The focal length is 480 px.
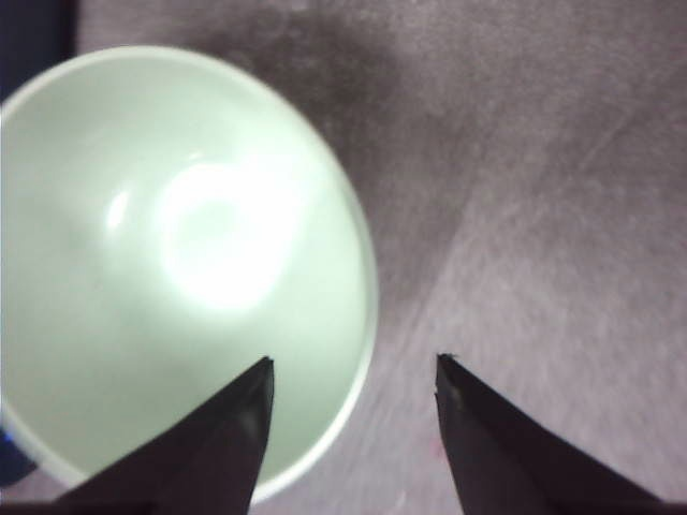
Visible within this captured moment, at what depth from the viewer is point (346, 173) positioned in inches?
7.13

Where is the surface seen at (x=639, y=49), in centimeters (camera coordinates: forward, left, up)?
(15.8, -9.3, 6.7)

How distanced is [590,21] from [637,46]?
17 millimetres

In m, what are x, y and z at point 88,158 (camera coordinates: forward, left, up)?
(0.172, 0.093, 0.035)

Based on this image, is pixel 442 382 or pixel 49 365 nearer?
pixel 442 382

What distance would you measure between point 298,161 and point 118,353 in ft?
0.359

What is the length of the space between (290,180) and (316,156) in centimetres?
4.6

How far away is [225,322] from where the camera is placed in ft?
0.655

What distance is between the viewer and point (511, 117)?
0.551 feet

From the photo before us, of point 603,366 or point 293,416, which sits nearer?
point 293,416

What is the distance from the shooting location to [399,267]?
183mm

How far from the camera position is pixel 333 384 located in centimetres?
14.6

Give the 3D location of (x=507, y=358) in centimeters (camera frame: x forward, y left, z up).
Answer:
(18.1, -5.7, -3.8)

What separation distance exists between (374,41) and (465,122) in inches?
1.70

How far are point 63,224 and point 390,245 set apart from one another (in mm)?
121

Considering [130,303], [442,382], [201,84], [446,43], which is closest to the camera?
[442,382]

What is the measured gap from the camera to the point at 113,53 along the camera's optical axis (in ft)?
0.448

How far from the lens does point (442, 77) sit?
170 mm

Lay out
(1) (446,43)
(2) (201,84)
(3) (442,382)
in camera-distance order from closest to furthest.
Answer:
(3) (442,382) → (2) (201,84) → (1) (446,43)

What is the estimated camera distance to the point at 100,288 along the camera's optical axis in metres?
0.196

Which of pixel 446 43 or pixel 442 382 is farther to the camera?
pixel 446 43

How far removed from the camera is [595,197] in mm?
167

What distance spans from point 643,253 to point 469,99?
80 millimetres
